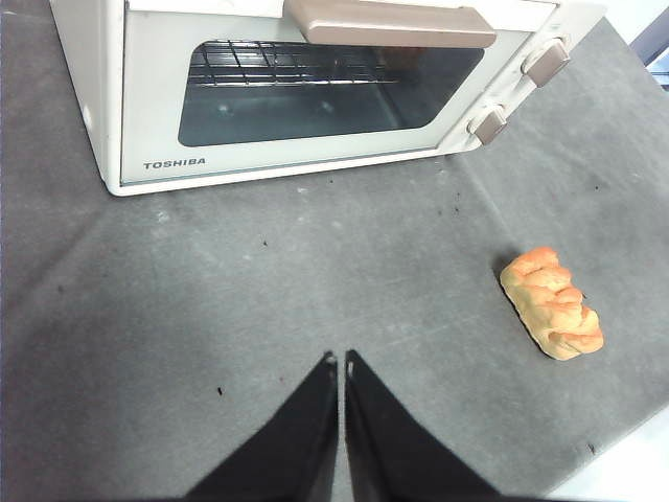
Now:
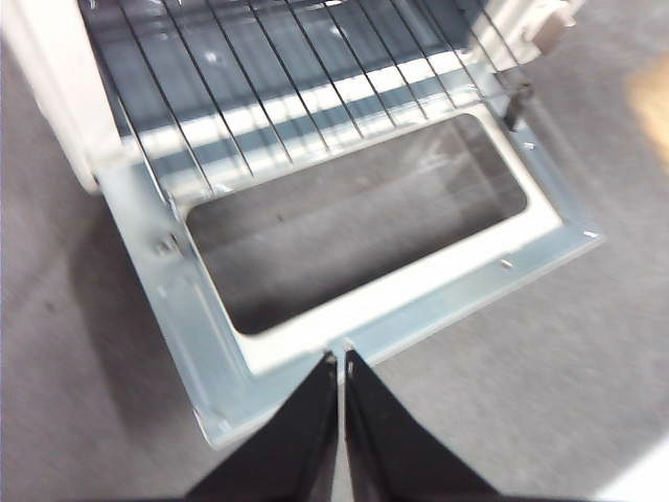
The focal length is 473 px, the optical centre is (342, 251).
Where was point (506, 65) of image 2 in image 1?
[454, 149]
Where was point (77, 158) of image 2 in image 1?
[115, 165]
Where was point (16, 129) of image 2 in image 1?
[48, 142]
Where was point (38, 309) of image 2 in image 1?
[48, 290]
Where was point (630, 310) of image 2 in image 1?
[547, 355]
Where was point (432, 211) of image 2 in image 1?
[390, 255]
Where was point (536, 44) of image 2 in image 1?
[477, 135]
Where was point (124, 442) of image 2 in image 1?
[113, 414]
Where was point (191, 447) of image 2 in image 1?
[172, 425]
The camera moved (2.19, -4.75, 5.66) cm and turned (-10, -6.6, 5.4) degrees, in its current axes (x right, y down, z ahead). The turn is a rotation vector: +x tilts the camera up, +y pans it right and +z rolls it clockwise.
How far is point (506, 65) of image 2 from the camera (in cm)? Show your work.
In image 1: (454, 149)
Lens distortion: small
Without the rotation = (454, 149) rotated by (10, 6.6, -5.4) degrees = (507, 39)
Disparity in y = 39 − 65 = -26 px
Pixels from centre = 39 − 251 = -212 px
Depth = (focal length × move down − pixels from centre × move ahead) ÷ disparity = (473 × (-4.75) − (-212) × 5.66) ÷ (-26) = (-2246.75 − (-1199.92)) ÷ (-26) = -1046.83 ÷ (-26) = 40.3 cm
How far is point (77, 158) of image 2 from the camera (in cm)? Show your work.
In image 1: (115, 165)
Lens distortion: small
Without the rotation = (115, 165) rotated by (10, 6.6, -5.4) degrees = (160, 102)
Disparity in x = 160 − 77 = 83 px
Pixels from centre = 160 − 342 = -182 px
Depth = (focal length × move right − pixels from centre × move ahead) ÷ disparity = (473 × 2.19 − (-182) × 5.66) ÷ 83 = (1035.87 − (-1030.12)) ÷ 83 = 2065.99 ÷ 83 = 24.9 cm
